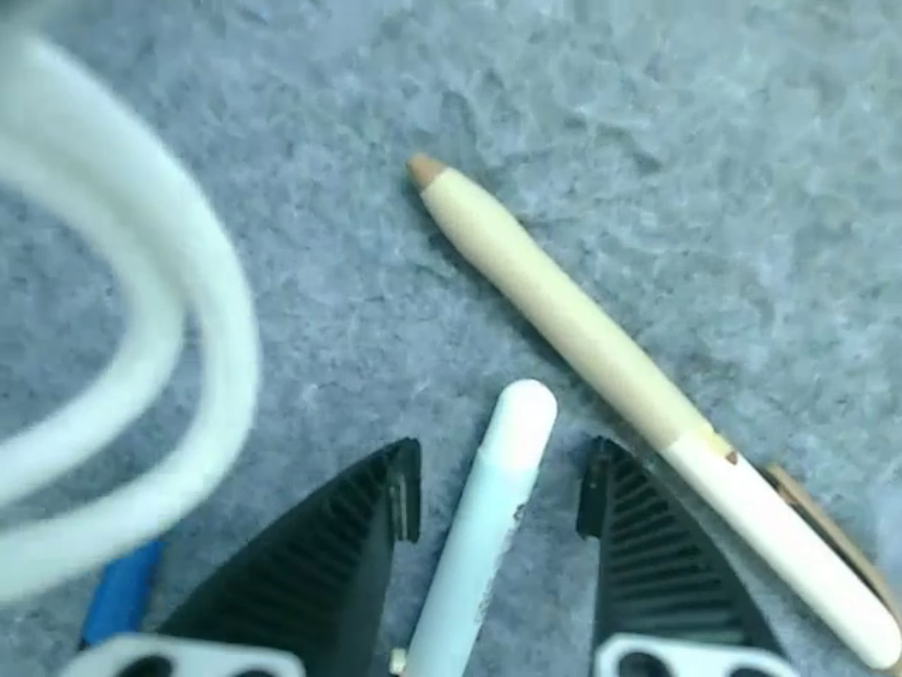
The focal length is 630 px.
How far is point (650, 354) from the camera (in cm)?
12.1
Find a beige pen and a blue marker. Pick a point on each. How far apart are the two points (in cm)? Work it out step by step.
Beige pen: at (853, 600), depth ~ 12.1 cm
Blue marker: at (117, 607), depth ~ 12.7 cm
Gap in the image plane ~ 14.3 cm
Depth gap = 12.7 - 12.1 = 0.6 cm
Straight-line distance = sqrt(gap in the image plane**2 + depth gap**2) = sqrt(14.3**2 + 0.6**2) = 14.3 cm
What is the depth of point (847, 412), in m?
0.122
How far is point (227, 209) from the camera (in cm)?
11.9
